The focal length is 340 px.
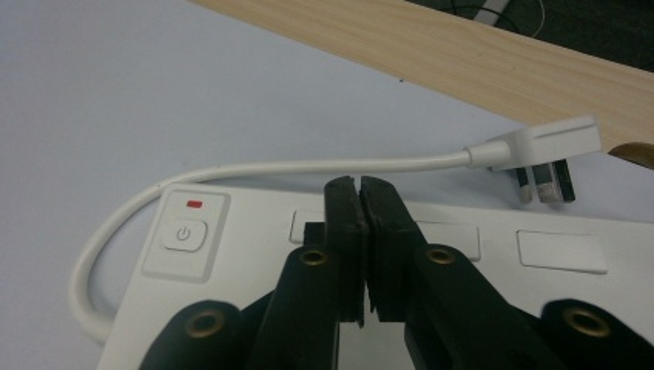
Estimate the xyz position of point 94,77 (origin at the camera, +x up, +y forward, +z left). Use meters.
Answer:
(0.073, 0.226, 0.157)

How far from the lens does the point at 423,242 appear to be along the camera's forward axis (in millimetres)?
75

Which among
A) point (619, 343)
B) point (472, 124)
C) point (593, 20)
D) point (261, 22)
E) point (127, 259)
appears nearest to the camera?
point (619, 343)

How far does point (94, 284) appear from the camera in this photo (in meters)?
0.157

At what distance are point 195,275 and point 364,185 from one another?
7.8 cm

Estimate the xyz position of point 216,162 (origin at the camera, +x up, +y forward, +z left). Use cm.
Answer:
(1.2, 18.7, 6.1)

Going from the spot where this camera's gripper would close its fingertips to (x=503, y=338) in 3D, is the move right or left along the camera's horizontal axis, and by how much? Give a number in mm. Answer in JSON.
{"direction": "right", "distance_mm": 18}

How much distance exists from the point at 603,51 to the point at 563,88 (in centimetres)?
120.1

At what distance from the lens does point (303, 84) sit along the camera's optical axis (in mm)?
209

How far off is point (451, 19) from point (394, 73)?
0.072 metres

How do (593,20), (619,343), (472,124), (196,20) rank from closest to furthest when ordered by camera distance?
(619,343)
(472,124)
(196,20)
(593,20)

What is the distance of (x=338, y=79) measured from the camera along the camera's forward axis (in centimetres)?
20.8

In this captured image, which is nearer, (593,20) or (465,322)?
(465,322)

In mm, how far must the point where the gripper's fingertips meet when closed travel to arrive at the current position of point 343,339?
46

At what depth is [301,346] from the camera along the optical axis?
0.164 ft

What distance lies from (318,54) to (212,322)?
0.196 meters

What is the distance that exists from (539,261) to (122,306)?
15.8 cm

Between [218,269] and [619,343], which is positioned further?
[218,269]

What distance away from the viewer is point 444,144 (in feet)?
0.593

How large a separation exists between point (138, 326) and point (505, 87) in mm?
245

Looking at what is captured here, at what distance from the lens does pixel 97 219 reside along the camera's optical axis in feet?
0.574

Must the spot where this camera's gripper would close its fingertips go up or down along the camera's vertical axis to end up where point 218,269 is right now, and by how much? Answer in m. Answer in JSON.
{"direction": "down", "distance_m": 0.027}

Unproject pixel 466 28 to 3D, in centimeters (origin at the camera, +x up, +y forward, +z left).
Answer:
(11.8, 25.1, -10.6)

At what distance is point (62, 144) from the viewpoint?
0.659ft

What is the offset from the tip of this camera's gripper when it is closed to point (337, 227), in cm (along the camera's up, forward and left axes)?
(-0.3, -3.4, 0.6)

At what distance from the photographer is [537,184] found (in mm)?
146

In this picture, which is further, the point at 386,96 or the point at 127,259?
the point at 386,96
